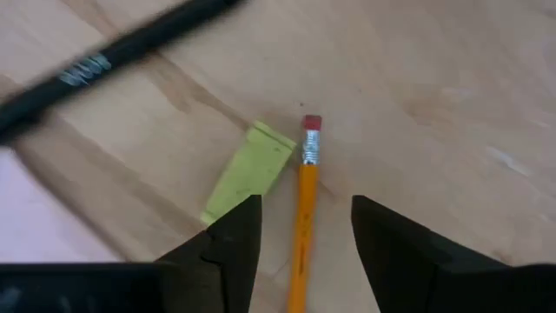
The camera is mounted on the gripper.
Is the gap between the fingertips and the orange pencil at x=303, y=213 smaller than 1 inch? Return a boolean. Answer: true
